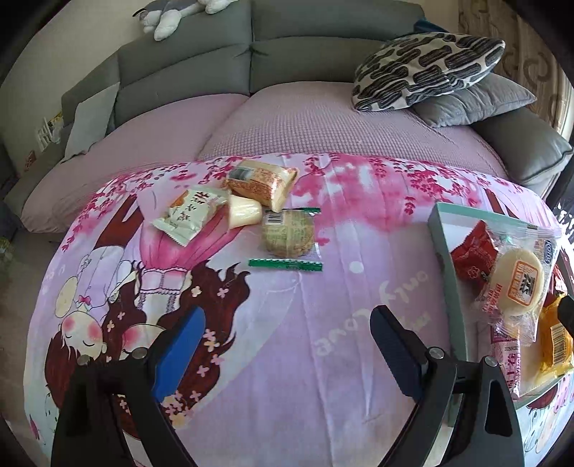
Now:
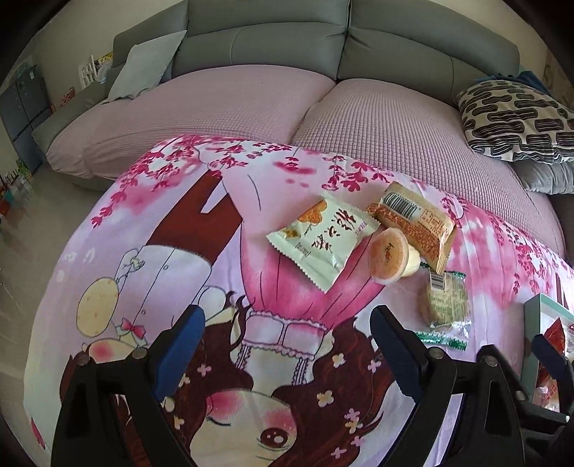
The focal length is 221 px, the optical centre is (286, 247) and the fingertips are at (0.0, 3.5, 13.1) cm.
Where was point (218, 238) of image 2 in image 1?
[129, 233]
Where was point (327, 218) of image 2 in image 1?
[187, 200]
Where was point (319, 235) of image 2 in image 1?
[181, 212]
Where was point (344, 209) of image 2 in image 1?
[201, 191]
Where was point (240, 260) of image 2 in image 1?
[139, 241]
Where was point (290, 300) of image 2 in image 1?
[165, 257]
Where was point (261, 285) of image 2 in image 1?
[150, 252]
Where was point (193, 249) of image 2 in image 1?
[115, 243]
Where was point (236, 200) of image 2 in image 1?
[142, 208]
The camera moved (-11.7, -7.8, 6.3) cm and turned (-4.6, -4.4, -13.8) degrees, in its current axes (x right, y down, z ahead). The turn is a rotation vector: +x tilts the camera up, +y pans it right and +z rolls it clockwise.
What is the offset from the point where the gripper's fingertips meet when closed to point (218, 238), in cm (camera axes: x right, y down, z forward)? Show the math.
Same point in image 1: (129, 233)
Lens distortion: too large to triangulate
Depth by eye ≈ 19.1 cm
Right of the camera = (x − centre x) × depth / focal length = (218 − 286) × 19.1 / 221 = -5.9 cm
Down from the camera = (y − centre y) × depth / focal length = (238 − 247) × 19.1 / 221 = -0.8 cm
Offset = (right, down, depth) − fingertips = (-5.9, -0.8, 19.1) − (0.0, 3.5, 13.1) = (-5.9, -4.3, 6.0) cm
Between the fingers? no
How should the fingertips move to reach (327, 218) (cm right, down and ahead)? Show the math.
Same point in image 1: (187, 200)
Lens distortion: too large to triangulate
Depth by eye ≈ 18.8 cm
Right of the camera = (x − centre x) × depth / focal length = (327 − 286) × 18.8 / 221 = 3.5 cm
Down from the camera = (y − centre y) × depth / focal length = (218 − 247) × 18.8 / 221 = -2.5 cm
Offset = (right, down, depth) − fingertips = (3.5, -2.5, 18.8) − (0.0, 3.5, 13.1) = (3.5, -6.0, 5.7) cm
Between the fingers? no
